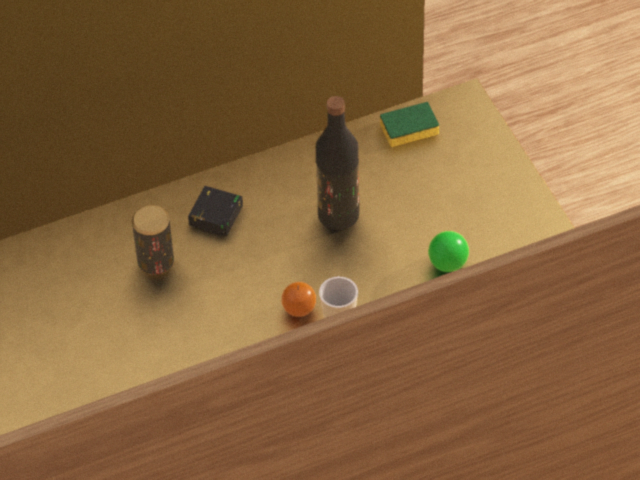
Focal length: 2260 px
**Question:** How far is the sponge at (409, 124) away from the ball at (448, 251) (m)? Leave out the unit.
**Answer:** 0.34

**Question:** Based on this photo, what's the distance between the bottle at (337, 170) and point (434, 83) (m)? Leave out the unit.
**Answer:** 1.34

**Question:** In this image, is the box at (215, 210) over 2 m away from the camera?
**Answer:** Yes

